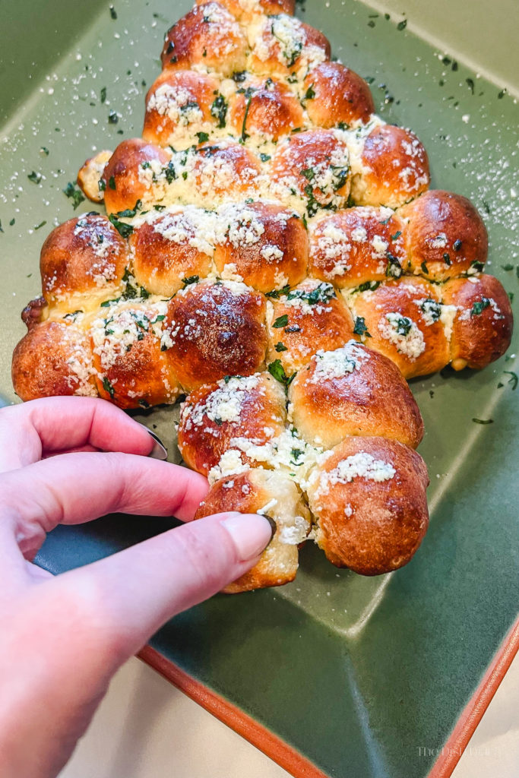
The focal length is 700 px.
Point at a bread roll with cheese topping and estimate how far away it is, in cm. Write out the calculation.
Location: (368, 504)
Edges: (367, 574), (371, 438)
Apparent size = √((371 - 367)² + (574 - 438)²) = 136 px
Physical size ≈ 5.0 cm
Distance = focal length · physical size / apparent size = 700 · 5.0 / 136 = 25.7 cm
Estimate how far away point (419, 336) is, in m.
0.299
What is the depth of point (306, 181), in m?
0.305
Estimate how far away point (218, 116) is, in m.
0.325
